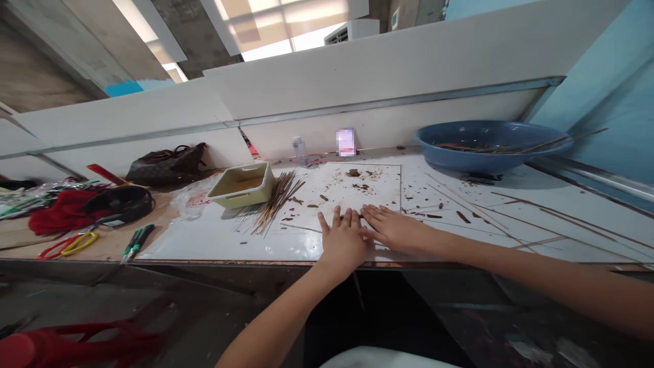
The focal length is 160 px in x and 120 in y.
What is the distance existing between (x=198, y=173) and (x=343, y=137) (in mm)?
824

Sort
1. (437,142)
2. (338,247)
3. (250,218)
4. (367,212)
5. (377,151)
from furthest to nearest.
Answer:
1. (377,151)
2. (437,142)
3. (250,218)
4. (367,212)
5. (338,247)

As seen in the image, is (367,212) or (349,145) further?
(349,145)

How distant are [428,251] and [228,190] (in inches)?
28.14

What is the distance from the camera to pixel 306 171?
0.733m

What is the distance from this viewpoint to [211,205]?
0.620m

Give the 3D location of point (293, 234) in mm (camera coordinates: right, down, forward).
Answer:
(-79, 178, 421)

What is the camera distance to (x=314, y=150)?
850 mm

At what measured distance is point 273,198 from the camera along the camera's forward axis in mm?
578

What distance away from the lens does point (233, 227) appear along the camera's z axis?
48.8 cm

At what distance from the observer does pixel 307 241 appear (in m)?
0.393

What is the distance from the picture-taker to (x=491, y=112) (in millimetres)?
605

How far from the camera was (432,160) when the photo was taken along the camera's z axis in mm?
610

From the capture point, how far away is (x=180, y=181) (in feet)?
2.643

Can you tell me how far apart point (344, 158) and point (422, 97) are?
0.422 meters

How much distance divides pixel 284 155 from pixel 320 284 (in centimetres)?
84.2

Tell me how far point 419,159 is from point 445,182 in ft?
0.666

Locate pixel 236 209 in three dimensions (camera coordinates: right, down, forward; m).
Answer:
(-0.312, 0.121, 0.569)

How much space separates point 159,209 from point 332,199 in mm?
768

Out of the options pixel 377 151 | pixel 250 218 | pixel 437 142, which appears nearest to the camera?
pixel 250 218

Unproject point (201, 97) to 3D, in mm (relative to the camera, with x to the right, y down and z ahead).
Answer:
(-520, -491, 674)

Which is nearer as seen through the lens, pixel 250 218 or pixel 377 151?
pixel 250 218

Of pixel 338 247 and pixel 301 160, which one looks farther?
pixel 301 160
